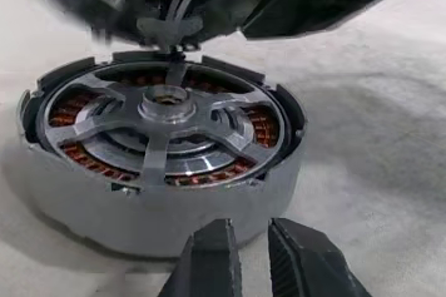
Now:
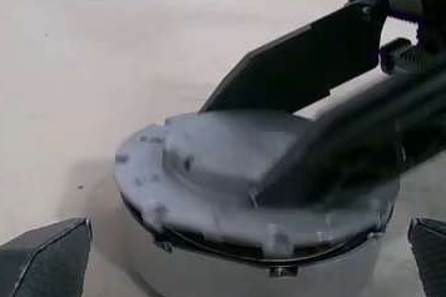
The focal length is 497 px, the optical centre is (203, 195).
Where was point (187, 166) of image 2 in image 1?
moved
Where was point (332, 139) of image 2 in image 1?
moved
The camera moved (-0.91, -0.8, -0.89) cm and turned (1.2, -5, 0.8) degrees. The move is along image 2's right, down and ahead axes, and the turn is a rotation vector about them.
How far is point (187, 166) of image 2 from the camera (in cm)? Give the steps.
In image 1: it moved, so can't triangulate
Depth by eye ≈ 14.9 cm
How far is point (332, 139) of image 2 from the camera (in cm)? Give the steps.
In image 1: it moved, so can't triangulate
Depth by eye ≈ 12.0 cm
